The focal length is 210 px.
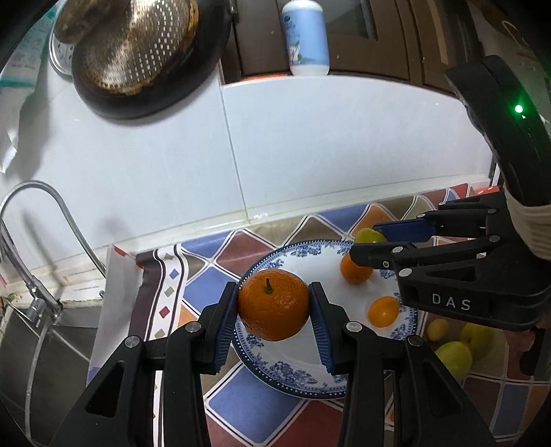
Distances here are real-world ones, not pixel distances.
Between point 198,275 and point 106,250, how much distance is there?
202 millimetres

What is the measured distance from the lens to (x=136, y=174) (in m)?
0.254

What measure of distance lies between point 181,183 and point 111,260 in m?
0.156

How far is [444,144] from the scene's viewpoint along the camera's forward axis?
304mm

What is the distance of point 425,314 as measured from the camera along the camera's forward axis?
0.191m

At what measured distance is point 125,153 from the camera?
0.231 m

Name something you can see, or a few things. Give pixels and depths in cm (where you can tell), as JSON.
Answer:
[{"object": "pan", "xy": [145, 55]}, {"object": "lotion bottle", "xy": [305, 38]}, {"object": "blue-and-white plate", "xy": [272, 366], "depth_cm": 17.3}]

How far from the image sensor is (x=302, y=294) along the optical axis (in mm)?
107

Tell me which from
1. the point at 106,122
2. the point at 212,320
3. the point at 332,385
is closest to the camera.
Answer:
the point at 212,320

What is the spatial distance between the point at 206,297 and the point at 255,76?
0.336 metres

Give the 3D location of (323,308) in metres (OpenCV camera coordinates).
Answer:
(0.023, 0.035, 0.092)

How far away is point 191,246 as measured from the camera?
30.4 cm

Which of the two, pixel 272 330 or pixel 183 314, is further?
pixel 183 314

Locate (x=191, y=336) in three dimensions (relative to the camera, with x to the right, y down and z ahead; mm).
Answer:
(-31, 40, 70)

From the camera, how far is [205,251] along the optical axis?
0.309 metres

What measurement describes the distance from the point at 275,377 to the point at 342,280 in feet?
0.481

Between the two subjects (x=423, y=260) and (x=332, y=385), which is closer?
(x=423, y=260)

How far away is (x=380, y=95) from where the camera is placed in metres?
0.243
